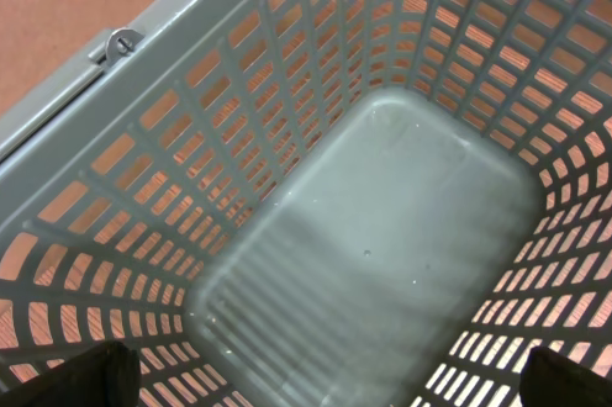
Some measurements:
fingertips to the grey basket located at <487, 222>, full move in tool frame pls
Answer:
156 millimetres to the right / 95 millimetres down / 271 millimetres forward.
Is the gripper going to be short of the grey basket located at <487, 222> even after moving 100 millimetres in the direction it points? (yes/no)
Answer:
Yes.
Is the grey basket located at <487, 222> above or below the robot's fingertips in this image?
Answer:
Above.
